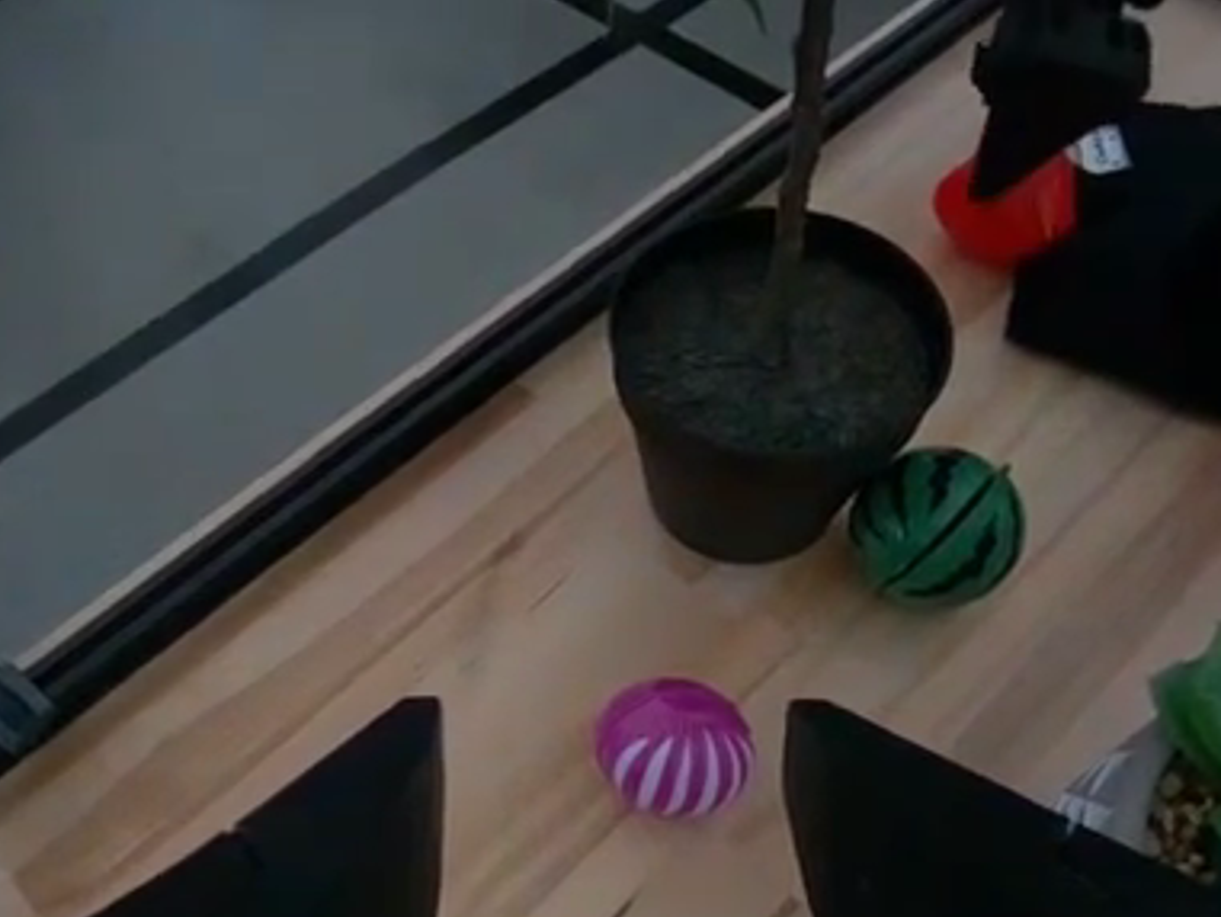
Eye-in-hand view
Operator: If I tell someone standing where the camera is to look left of the green striped ball located at (937, 521) to find the purple striped ball located at (671, 726), is that correct advice? Return JSON.
Robot: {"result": "yes"}
Operator: If this photo were cut into a left photo and a right photo, which one, left or right, would the green striped ball located at (937, 521) mostly fit into? Return JSON.
Robot: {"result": "right"}
